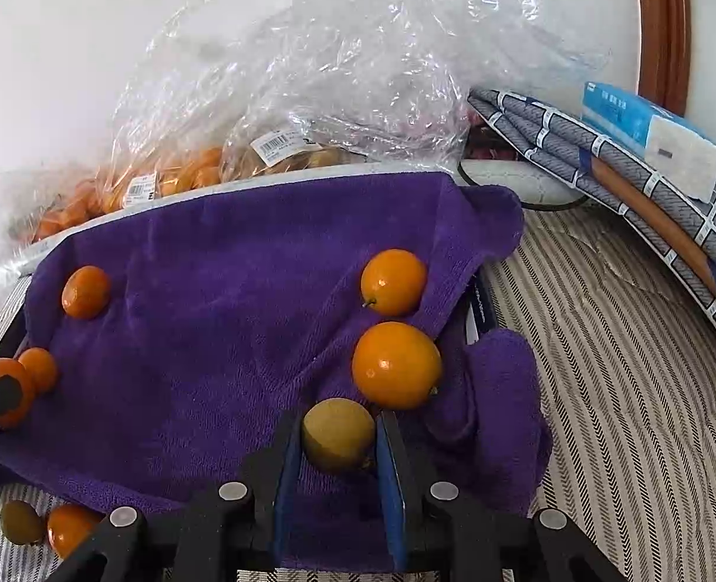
Which is more close to camera, pixel 379,456 or pixel 69,441?
pixel 379,456
Along the viewing direction, how far away is the small yellow-green fruit at 338,433?
101 millimeters
Distance, pixel 223,214 to pixel 69,441?
180 millimeters
